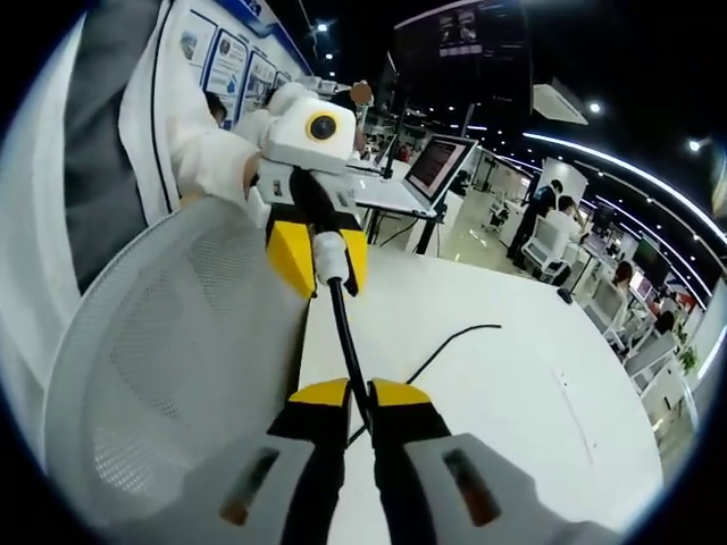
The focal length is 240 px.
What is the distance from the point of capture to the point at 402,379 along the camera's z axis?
35.1 cm

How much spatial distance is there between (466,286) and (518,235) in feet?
11.243

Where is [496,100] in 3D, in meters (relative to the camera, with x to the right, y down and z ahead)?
(0.333, -0.433, 0.410)

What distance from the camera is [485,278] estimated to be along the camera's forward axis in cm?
74.3

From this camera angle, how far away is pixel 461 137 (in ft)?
1.955

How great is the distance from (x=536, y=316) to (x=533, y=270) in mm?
3111

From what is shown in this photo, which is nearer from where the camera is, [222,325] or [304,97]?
[304,97]

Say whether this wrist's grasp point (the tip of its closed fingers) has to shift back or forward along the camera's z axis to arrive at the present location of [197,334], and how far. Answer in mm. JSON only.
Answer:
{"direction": "forward", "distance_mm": 66}

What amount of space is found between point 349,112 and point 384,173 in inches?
55.61

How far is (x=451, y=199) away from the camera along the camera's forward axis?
2.052 metres

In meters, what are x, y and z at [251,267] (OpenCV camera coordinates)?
(-0.150, -0.009, 0.298)

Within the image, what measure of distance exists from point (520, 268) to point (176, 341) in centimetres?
408.2

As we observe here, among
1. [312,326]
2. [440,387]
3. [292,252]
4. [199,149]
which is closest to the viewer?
[292,252]

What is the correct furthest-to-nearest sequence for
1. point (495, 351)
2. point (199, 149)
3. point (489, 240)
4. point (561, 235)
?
point (489, 240)
point (561, 235)
point (495, 351)
point (199, 149)

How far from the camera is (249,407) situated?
23.6 cm

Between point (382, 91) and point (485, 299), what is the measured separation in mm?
1400

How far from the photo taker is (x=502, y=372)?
0.399 meters

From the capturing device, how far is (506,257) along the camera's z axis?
3550 millimetres

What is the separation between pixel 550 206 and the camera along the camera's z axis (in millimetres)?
2609

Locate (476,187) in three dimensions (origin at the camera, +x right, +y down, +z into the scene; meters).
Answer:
(2.867, -2.184, 5.319)

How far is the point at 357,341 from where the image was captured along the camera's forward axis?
1.311ft

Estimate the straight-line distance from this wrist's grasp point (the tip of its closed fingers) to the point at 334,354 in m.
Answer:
0.252

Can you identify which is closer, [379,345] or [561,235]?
[379,345]

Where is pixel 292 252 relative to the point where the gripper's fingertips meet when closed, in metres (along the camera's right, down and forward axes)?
(-0.044, -0.074, 0.007)

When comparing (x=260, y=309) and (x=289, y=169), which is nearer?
(x=289, y=169)

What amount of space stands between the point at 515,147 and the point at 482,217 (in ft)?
7.506

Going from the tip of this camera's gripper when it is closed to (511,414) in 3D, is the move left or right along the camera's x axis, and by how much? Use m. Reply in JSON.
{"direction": "right", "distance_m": 0.261}
